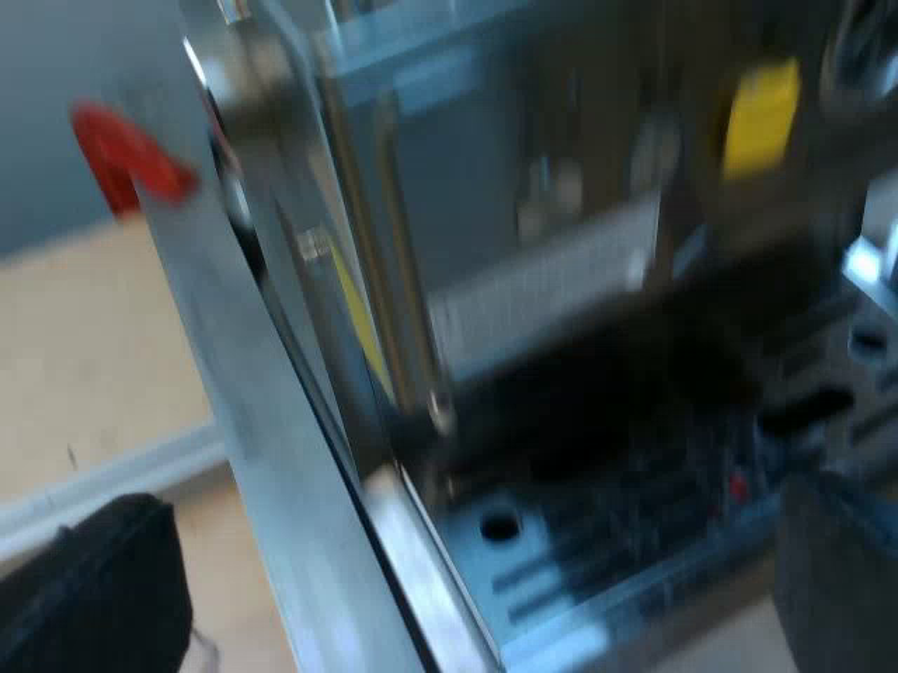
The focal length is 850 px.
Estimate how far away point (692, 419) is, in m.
0.429
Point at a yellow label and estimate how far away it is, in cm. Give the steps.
Position in the image: (762, 115)
Edges: (750, 176), (772, 66)
Apparent span = √((772 - 750)² + (176 - 66)²) = 112 px
Actual span ≈ 3.2 cm
Distance from the camera = focal length · actual span / apparent span = 850 · 3.2 / 112 = 24.3 cm
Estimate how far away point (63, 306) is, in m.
0.606
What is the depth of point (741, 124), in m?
0.230
